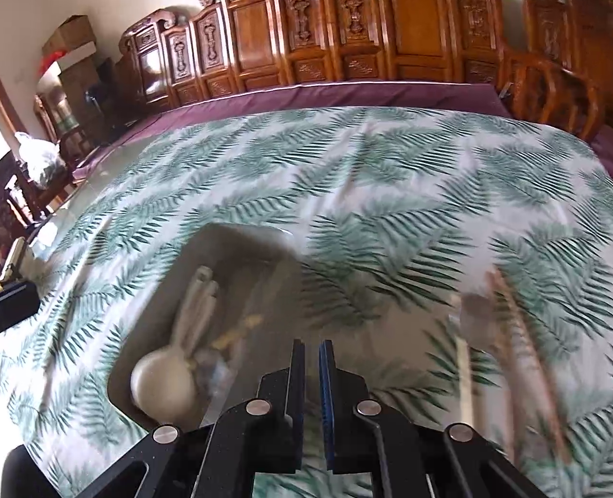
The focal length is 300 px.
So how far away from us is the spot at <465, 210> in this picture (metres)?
The spot at <465, 210> sits about 0.318 m away.

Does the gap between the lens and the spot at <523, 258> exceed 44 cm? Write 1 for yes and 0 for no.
0

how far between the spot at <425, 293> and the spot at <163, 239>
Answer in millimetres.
Straight line: 354 mm.

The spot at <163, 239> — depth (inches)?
It's roughly 15.7 in from the lens.

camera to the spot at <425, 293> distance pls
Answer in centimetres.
Depth: 25.8 cm.

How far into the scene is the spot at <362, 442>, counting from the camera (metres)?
I'd estimate 0.067 m.

